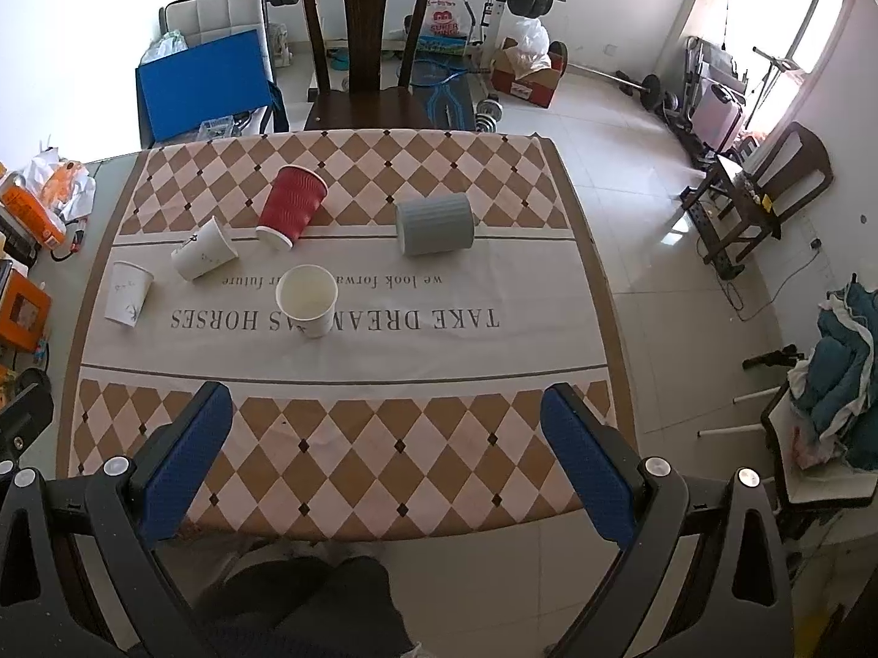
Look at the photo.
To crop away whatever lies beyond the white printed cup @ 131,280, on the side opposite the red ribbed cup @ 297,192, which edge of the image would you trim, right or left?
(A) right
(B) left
(B) left
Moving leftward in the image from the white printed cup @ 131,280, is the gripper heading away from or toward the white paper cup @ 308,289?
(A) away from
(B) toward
(A) away from
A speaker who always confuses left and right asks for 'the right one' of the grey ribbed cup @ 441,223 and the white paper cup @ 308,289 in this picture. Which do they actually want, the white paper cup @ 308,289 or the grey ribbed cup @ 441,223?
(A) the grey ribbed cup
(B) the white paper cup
(B) the white paper cup
